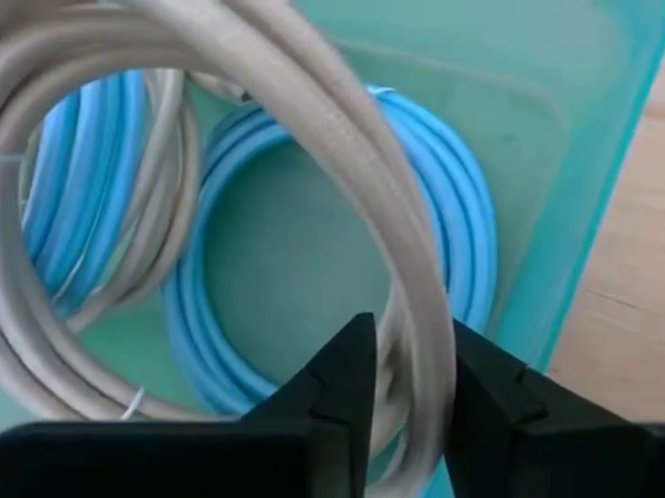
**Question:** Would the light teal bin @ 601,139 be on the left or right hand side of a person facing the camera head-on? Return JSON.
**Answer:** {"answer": "left"}

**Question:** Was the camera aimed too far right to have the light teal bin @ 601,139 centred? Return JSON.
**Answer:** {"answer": "no"}

